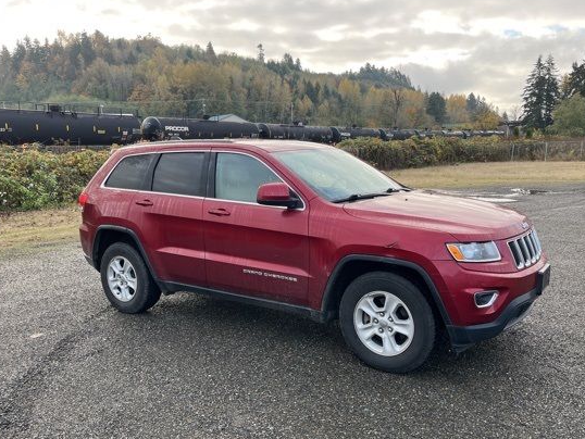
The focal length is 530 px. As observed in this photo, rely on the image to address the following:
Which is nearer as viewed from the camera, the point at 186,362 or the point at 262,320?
the point at 186,362

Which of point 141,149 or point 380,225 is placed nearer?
point 380,225

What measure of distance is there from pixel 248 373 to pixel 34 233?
8749 mm

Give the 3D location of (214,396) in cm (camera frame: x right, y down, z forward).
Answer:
(-58, 132, 397)

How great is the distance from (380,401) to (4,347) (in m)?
3.56

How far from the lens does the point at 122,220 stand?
226 inches

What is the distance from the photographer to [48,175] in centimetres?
1536

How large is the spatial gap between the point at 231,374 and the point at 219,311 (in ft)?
5.46

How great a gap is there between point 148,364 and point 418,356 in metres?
2.27

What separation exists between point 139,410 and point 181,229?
1955mm

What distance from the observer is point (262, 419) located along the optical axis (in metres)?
3.62

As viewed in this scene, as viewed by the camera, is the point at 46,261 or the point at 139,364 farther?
the point at 46,261

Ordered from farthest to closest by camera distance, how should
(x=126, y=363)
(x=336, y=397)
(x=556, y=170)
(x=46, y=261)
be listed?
(x=556, y=170)
(x=46, y=261)
(x=126, y=363)
(x=336, y=397)

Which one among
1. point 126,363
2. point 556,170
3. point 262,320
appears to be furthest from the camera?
point 556,170

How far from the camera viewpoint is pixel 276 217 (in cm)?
463

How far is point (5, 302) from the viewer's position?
21.4ft

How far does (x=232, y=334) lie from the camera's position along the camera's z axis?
17.1ft

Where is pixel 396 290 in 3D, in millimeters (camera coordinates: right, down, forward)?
(799, 548, 4078)

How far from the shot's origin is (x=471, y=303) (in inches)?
151

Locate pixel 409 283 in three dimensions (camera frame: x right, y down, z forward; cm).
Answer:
(89, 49, 406)

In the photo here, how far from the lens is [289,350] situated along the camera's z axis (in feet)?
15.7

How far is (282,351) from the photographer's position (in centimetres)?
476

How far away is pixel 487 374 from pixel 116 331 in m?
3.53
